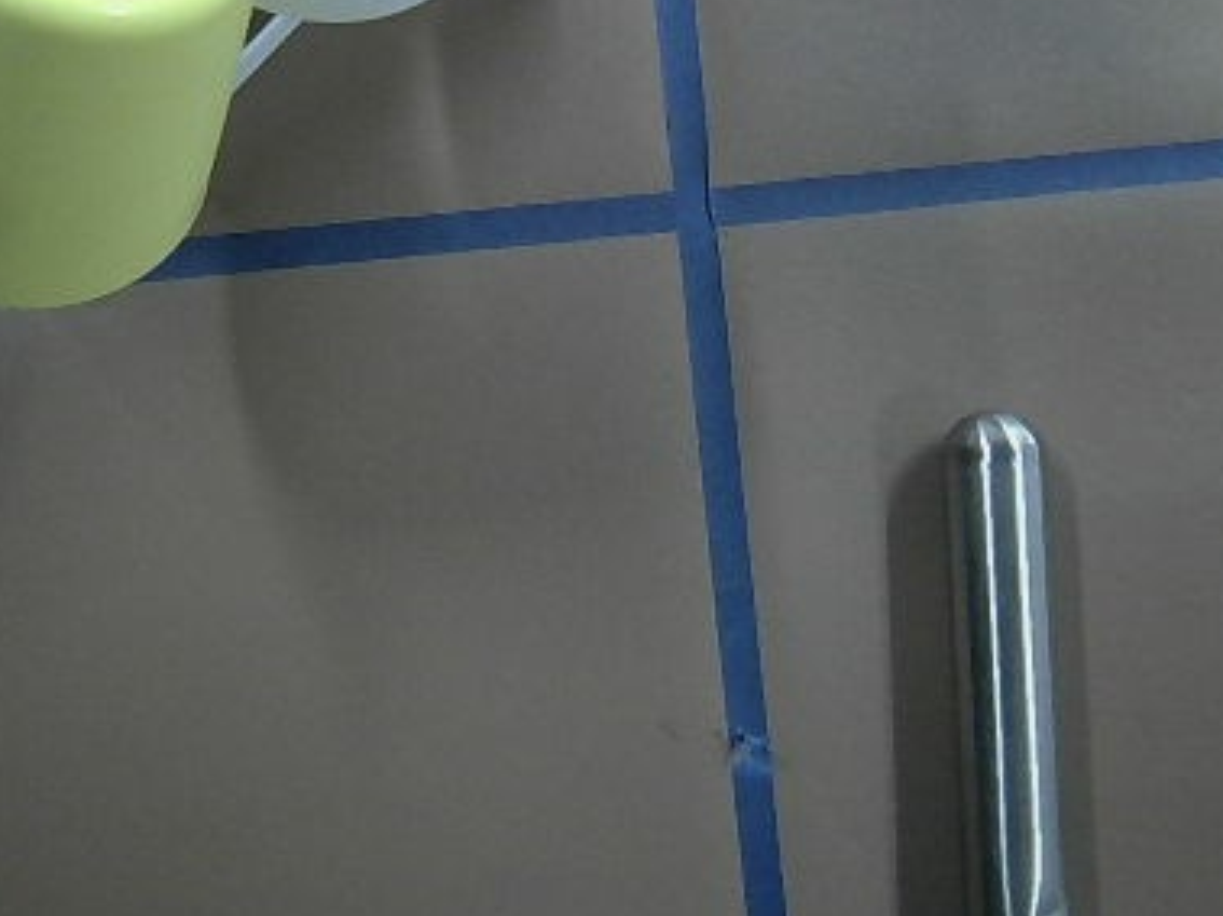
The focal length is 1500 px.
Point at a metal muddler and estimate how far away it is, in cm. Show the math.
Position in the image: (994, 461)
Edges: (967, 790), (1054, 787)
Span in pixels = sqrt((1054 - 967)^2 + (790 - 787)^2) = 87 px
Real span ≈ 2.0 cm
Distance = focal length * real span / span in pixels = 1500 * 2.0 / 87 = 34.5 cm
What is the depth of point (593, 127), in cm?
36.8
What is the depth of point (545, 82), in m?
0.37
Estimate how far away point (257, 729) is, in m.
0.36
